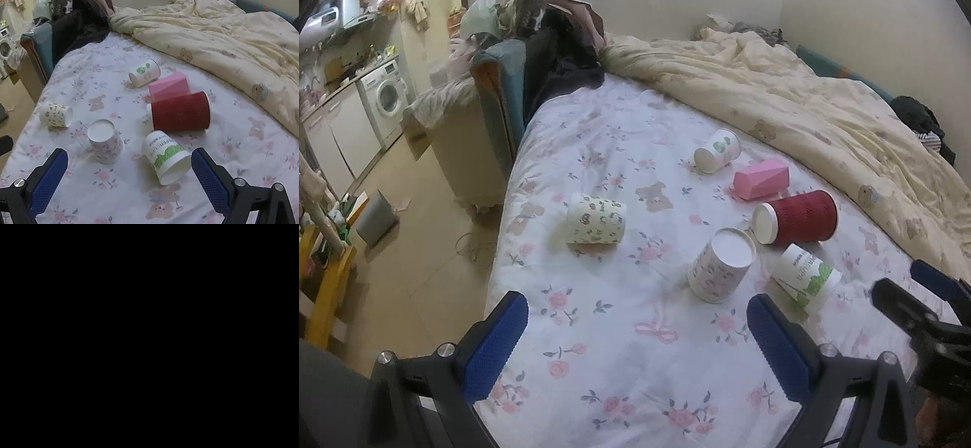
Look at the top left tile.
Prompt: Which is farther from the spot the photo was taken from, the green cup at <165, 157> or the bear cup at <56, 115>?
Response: bear cup

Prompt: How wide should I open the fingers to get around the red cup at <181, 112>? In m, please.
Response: 0.073

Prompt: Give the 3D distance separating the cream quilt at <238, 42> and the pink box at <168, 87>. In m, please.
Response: 0.400

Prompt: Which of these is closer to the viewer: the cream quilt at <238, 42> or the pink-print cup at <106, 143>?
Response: pink-print cup

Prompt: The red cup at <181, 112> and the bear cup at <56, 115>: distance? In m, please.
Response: 0.284

